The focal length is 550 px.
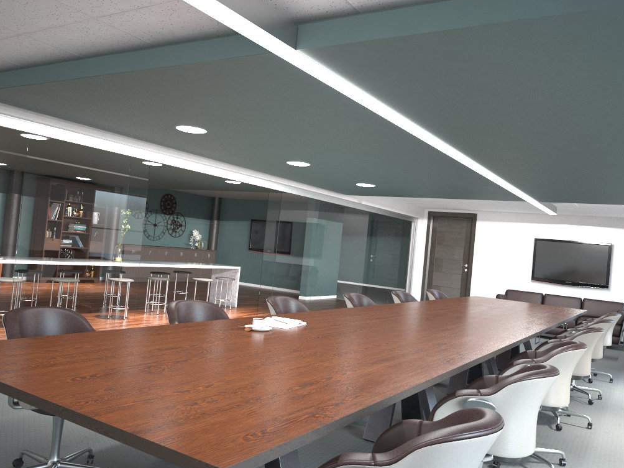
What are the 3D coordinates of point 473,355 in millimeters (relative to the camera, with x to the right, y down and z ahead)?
(802, 605, 2737)

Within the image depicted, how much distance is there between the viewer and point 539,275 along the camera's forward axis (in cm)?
1036

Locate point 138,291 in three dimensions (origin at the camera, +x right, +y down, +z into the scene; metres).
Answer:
(-3.29, 1.09, 10.44)

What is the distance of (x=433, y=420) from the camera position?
2301mm

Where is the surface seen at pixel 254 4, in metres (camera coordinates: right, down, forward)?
(-0.23, -0.91, 2.19)

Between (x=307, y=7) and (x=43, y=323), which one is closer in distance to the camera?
(x=307, y=7)

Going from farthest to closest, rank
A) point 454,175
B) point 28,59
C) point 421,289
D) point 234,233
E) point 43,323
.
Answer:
point 234,233 > point 421,289 > point 454,175 > point 28,59 > point 43,323

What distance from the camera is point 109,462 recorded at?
2.77 metres

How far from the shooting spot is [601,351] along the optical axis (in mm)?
5019

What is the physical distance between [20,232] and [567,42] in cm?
420

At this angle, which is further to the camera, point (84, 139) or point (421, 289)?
point (421, 289)

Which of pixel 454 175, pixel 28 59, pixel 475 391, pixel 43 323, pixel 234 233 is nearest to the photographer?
pixel 475 391

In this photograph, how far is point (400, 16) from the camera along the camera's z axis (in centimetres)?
218

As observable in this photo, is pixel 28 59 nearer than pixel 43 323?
No

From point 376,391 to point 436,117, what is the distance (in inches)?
80.1

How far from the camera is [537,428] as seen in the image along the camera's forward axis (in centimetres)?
403

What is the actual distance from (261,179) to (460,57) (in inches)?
194

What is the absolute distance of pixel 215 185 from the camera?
928 centimetres

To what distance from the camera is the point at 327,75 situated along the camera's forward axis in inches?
107

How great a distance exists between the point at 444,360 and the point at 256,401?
120cm

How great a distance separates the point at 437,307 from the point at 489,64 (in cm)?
321

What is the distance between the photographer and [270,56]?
256cm

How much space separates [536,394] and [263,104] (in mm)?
2278
